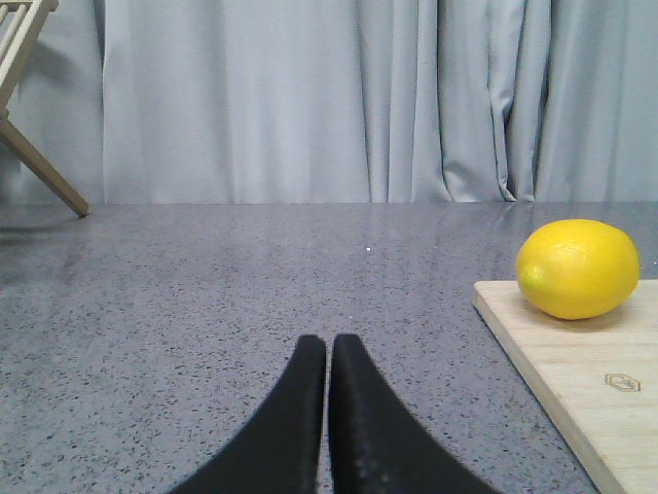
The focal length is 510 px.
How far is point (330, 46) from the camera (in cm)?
67.1
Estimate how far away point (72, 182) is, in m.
0.715
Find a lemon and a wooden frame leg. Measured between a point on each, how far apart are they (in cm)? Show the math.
Lemon: at (577, 265), depth ≈ 31.1 cm
Wooden frame leg: at (12, 138), depth ≈ 51.3 cm
Gap across the image ≈ 48.1 cm
Depth gap = 51.3 - 31.1 = 20.2 cm
Total distance = √(gap across the image² + depth gap²) = √(48.1² + 20.2²) = 52.2 cm
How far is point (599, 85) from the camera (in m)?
0.707
